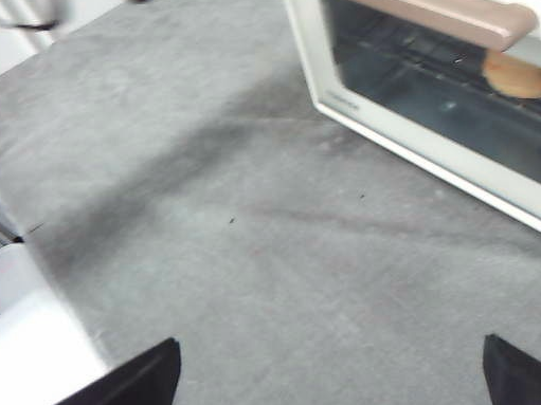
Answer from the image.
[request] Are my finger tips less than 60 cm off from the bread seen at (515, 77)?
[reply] yes
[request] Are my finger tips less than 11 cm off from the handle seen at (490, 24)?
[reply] no
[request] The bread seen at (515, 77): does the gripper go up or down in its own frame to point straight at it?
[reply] up
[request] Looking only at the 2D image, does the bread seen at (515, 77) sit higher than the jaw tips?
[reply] yes
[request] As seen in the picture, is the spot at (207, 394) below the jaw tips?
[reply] yes
